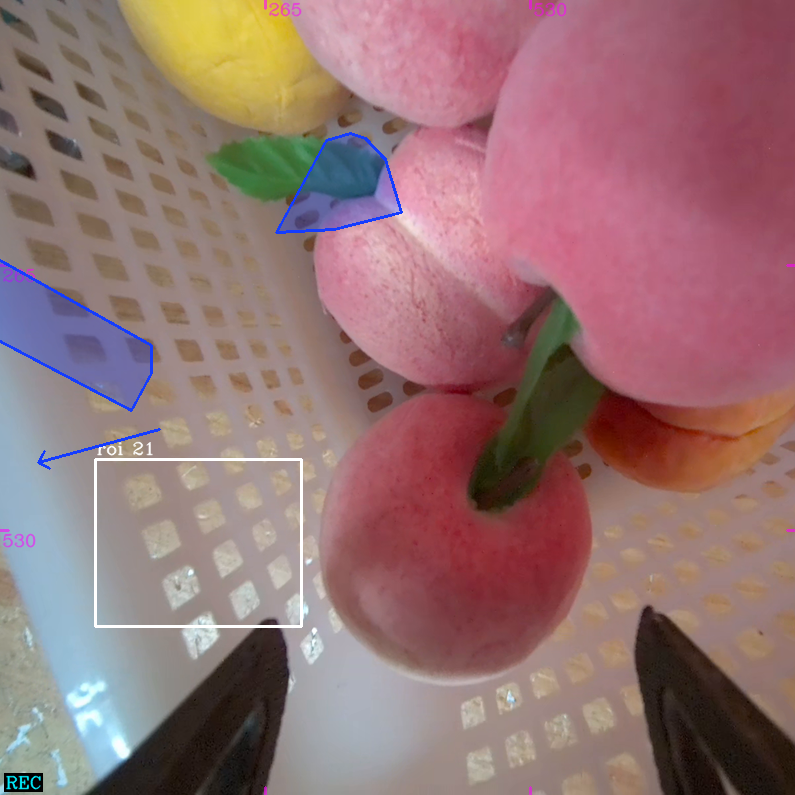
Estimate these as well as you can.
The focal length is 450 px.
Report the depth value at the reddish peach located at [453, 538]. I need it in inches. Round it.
4 inches
